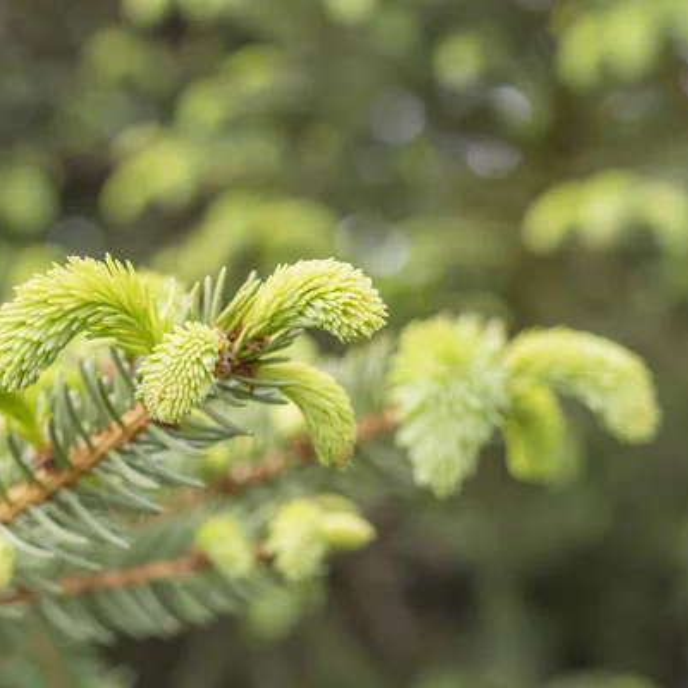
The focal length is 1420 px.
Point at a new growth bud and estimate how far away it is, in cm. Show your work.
Pixel: (179, 372)
Edge pixels: (155, 418), (205, 325)
Apparent size = √((205 − 155)² + (418 − 325)²) = 106 px
Physical size ≈ 2.1 cm
Distance from the camera = focal length × physical size / apparent size = 1420 × 2.1 / 106 = 28.1 cm
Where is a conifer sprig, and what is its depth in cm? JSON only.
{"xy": [71, 317], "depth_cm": 28.4}
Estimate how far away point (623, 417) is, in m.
0.35
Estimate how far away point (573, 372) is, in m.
0.35
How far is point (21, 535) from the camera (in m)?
0.32
